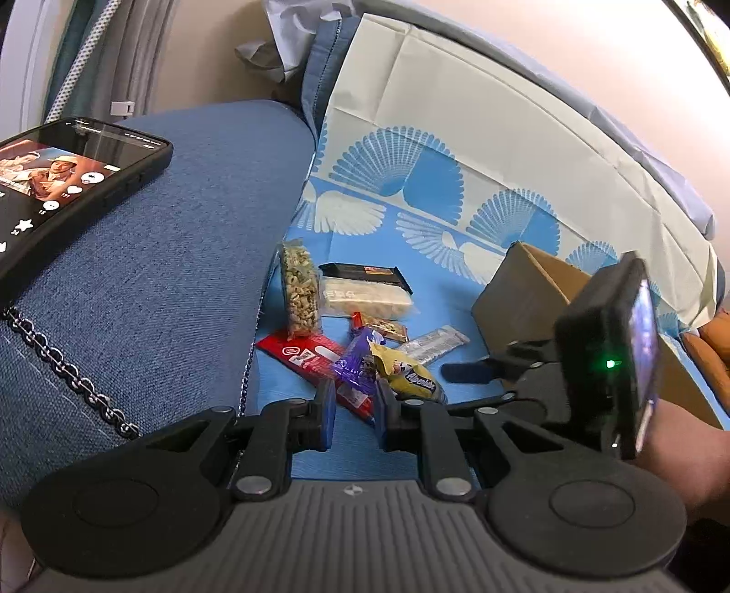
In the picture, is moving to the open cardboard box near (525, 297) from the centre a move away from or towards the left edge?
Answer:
away from
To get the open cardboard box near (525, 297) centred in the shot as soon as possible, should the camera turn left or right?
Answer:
right
